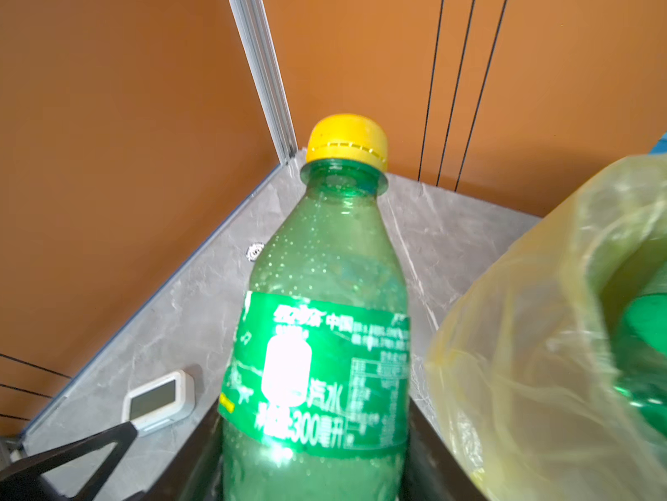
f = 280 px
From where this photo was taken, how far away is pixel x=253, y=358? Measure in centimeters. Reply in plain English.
Pixel x=253, y=358 appears at a camera distance of 7.0 centimeters.

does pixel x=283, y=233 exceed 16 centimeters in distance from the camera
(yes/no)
no

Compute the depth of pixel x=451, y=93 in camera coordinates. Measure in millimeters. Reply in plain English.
Measured from the camera, pixel x=451, y=93 is 443 millimeters away.

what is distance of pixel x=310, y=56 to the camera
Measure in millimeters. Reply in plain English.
The camera is separated from pixel x=310, y=56 by 522 millimeters.

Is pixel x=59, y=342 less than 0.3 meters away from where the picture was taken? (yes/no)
no

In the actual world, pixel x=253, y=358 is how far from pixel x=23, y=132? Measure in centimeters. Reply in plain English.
Measured point to point, pixel x=253, y=358 and pixel x=23, y=132 are 47.1 centimeters apart.

